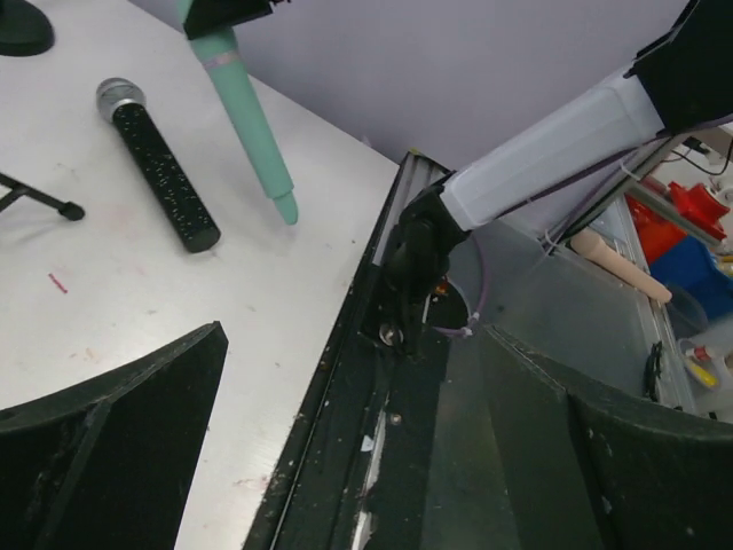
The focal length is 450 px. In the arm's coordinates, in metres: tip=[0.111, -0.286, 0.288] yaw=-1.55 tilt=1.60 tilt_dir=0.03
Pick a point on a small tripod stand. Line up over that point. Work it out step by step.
Small tripod stand: at (70, 211)
Where the gripper would land: (206, 523)
Error right in the picture ~ -0.186 m
Error up in the picture ~ 0.239 m
Picture right, in the arm's axes = (cos(yaw), sin(yaw)) = (cos(-1.55), sin(-1.55)) = (0.021, -1.000)
Picture up, in the arm's axes = (-sin(yaw), cos(yaw)) = (1.000, 0.021)
Move = error right * picture right + error up * picture up = -0.186 * (0.021, -1.000) + 0.239 * (1.000, 0.021) = (0.235, 0.191) m
Goal = tip + move = (0.111, -0.286) + (0.235, 0.191) = (0.346, -0.095) m
Length of the move = sqrt(0.235**2 + 0.191**2) = 0.303 m
Already lined up (within 0.02 m)? 0.303 >= 0.02, so no
